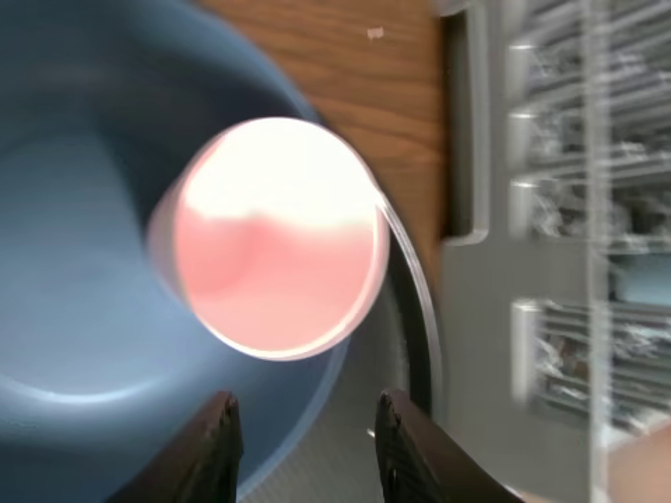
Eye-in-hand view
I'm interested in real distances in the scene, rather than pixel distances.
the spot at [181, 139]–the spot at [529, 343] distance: 9 inches
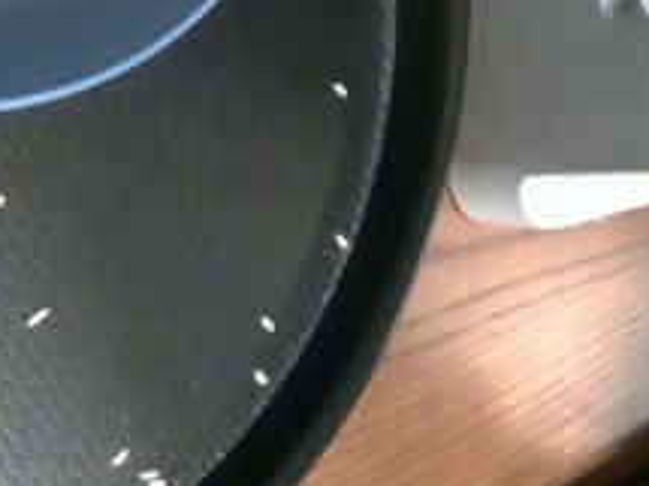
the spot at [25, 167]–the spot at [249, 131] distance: 3 inches
